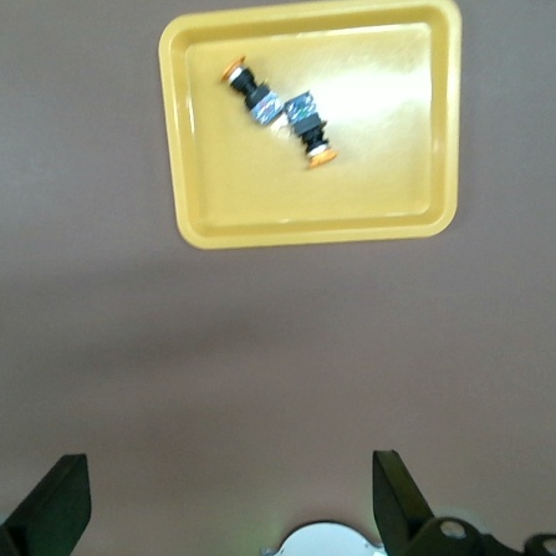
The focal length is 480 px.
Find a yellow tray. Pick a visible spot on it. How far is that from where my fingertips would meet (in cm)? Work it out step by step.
Where the fingertips would meet: pixel (231, 460), depth ≈ 16.4 cm
Yellow tray: pixel (377, 56), depth ≈ 54.8 cm
Ahead = object depth − fingertip depth = 54.8 − 16.4 = 38.4 cm
Right of the fingertips ≈ 14.2 cm
Down from the fingertips ≈ -32.2 cm
Straight-line distance = √(ahead² + right² + down²) = √(38.4² + 14.2² + (-32.2)²) = 52.1 cm
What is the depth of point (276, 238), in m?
0.59
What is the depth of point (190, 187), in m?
0.59
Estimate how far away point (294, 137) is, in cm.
57.8
